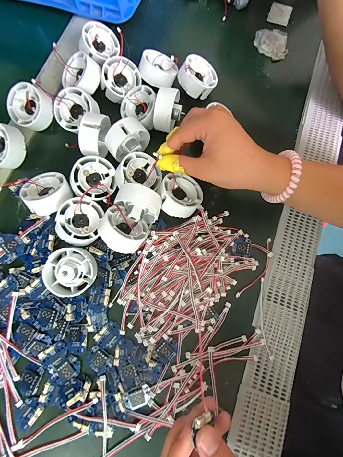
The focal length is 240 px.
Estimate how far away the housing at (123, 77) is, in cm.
33.4
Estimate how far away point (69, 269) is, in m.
0.259
